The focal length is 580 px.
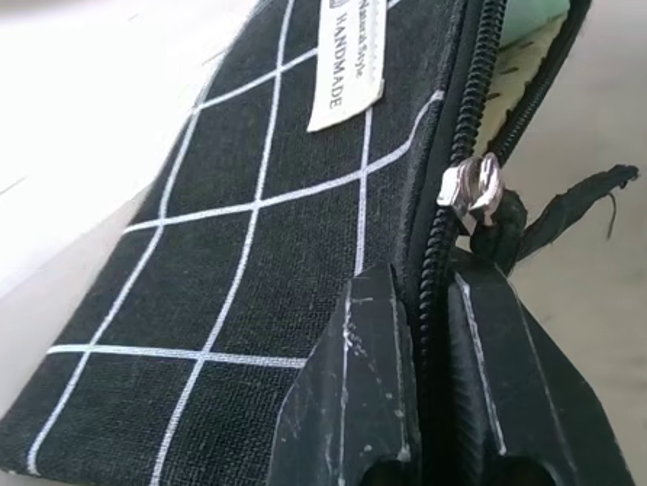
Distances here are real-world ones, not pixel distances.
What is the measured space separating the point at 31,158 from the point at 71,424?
0.115 metres

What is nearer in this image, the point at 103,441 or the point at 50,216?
the point at 103,441

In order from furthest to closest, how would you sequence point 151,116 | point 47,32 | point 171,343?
point 47,32 > point 151,116 > point 171,343

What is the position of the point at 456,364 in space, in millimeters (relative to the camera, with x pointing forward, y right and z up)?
(70, 16, -15)

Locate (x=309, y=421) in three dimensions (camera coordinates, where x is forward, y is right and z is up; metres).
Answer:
(0.062, -0.001, -0.019)

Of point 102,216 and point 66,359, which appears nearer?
point 66,359

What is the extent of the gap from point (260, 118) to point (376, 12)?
0.047m

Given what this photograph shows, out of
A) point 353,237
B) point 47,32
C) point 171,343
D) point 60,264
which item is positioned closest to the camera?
point 353,237

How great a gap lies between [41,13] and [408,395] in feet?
0.949

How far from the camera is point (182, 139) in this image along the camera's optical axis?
0.658 ft

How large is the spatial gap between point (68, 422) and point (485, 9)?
128 mm

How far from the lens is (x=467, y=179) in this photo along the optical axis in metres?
0.084

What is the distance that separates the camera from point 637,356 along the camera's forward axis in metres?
0.143

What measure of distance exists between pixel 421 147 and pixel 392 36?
2.04 inches

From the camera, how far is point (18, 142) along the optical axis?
0.218 m

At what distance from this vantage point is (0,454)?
0.140 metres

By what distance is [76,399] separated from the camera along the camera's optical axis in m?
0.142

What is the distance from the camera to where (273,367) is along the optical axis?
114mm

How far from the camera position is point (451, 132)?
92 millimetres

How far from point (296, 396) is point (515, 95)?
3.27 inches

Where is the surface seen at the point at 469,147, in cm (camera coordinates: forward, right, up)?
(9.1, 2.3, 1.5)

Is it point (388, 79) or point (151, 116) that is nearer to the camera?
point (388, 79)

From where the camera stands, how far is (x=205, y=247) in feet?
0.514
